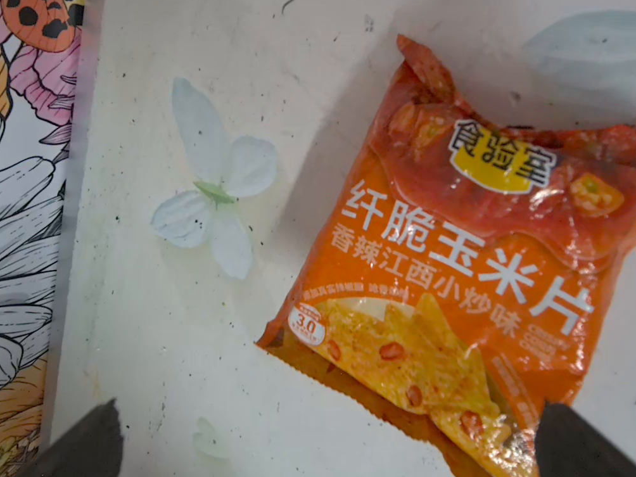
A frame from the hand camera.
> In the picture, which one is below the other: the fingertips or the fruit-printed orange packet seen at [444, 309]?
The fingertips.
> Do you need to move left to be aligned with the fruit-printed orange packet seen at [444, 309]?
No.
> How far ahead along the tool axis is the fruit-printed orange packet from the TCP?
Around 6.0 cm.
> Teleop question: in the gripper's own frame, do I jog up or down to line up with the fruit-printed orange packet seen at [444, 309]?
Down.
